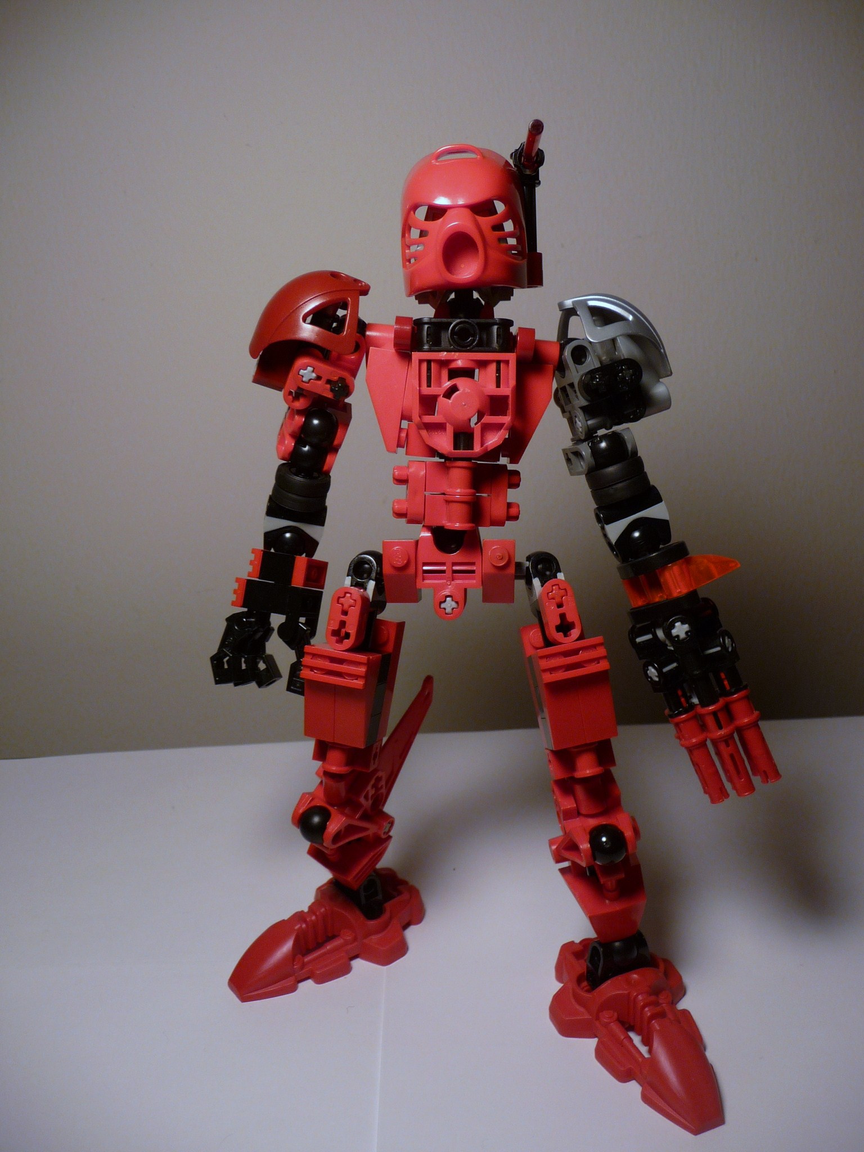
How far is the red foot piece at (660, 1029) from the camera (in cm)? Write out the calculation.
Edges: (556, 962), (720, 1096)
Physical size ≈ 5.2 cm
Apparent size = √((720 - 556)² + (1096 - 962)²) = 212 px
Focal length ≈ 930 px
Distance from the camera = focal length × physical size / apparent size = 930 × 5.2 / 212 = 22.8 cm
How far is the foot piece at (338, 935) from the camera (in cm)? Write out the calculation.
Edges: (234, 969), (424, 914)
Physical size ≈ 5.6 cm
Apparent size = √((424 - 234)² + (969 - 914)²) = 198 px
Distance from the camera = focal length × physical size / apparent size = 930 × 5.6 / 198 = 26.3 cm
